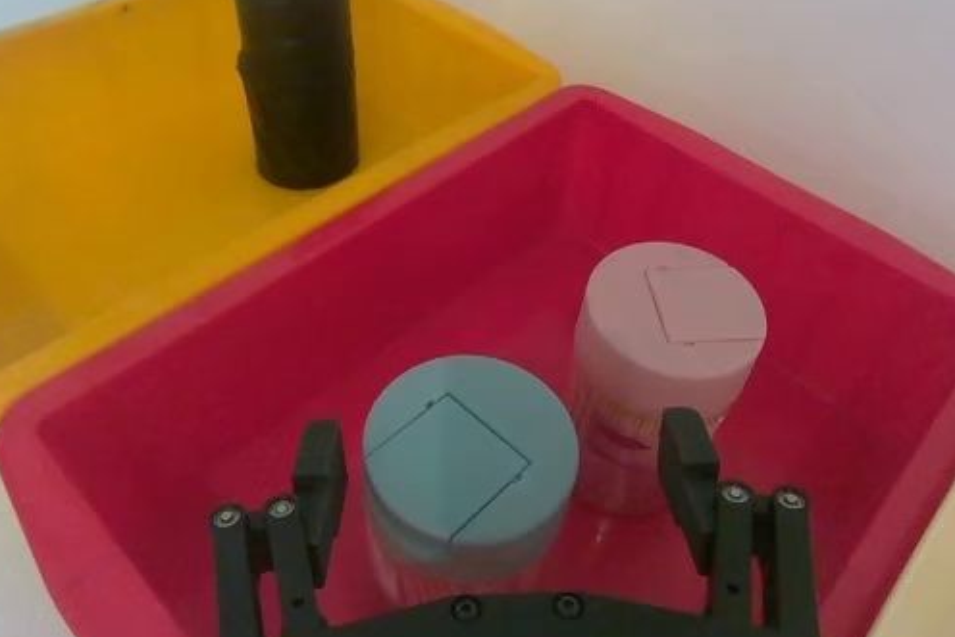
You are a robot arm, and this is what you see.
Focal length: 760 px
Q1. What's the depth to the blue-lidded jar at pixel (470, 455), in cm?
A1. about 17 cm

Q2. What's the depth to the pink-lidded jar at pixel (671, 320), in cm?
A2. about 20 cm

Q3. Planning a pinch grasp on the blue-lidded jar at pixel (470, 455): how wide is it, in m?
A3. about 0.05 m

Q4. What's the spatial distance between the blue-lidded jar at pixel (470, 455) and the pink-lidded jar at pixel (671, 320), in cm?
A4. about 7 cm

